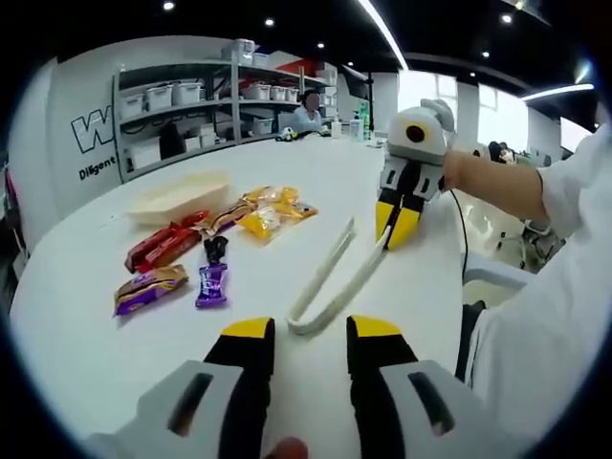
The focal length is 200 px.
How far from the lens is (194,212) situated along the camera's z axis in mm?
256

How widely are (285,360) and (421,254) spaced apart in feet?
0.532

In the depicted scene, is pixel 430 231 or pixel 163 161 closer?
pixel 430 231

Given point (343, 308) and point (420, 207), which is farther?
point (420, 207)

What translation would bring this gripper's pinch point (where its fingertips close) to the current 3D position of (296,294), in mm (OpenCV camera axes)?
(-8, -1, 24)

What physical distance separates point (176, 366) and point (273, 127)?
339.5cm

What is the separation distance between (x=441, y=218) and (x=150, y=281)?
356 millimetres

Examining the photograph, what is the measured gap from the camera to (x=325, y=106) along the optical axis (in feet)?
12.119

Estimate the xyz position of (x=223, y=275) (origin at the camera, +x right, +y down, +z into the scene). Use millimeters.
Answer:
(-72, 39, 154)

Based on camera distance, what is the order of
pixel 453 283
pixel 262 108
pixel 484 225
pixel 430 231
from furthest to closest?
pixel 262 108 > pixel 484 225 > pixel 430 231 > pixel 453 283

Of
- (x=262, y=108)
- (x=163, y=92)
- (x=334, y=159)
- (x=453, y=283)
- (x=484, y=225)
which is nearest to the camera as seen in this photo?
(x=453, y=283)

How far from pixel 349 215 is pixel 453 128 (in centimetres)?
18.3

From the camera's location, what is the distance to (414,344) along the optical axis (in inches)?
4.07

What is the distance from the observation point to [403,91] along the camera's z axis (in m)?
3.738

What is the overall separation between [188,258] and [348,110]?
516.8cm

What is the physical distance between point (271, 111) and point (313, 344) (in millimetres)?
3541

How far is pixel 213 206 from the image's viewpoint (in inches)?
11.22

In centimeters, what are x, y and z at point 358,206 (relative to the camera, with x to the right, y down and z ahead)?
(6.9, -3.4, 28.8)

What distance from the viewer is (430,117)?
0.564 feet

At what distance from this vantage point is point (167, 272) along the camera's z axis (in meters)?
0.145

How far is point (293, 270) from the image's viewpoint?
17.2 cm

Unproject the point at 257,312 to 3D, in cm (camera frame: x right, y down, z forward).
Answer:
(-3.7, 5.9, 13.2)

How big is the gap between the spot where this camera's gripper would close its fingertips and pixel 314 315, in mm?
12

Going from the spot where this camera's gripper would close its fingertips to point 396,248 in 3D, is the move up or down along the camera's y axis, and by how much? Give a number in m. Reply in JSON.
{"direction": "up", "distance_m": 0.031}

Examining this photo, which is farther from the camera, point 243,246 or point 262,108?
point 262,108

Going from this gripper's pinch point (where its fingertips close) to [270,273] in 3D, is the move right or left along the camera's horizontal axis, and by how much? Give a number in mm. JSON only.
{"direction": "left", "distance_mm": 32}

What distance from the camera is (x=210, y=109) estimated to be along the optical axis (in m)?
2.134
